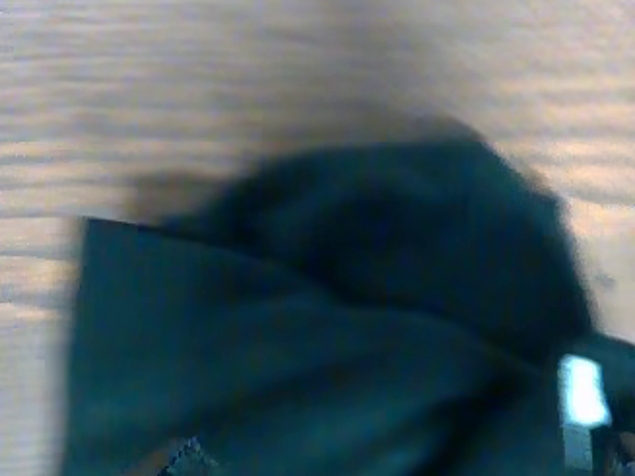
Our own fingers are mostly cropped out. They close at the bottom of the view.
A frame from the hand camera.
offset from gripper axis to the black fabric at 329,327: left 0.9 inches, down 2.2 inches
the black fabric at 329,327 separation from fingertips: 5.4 inches
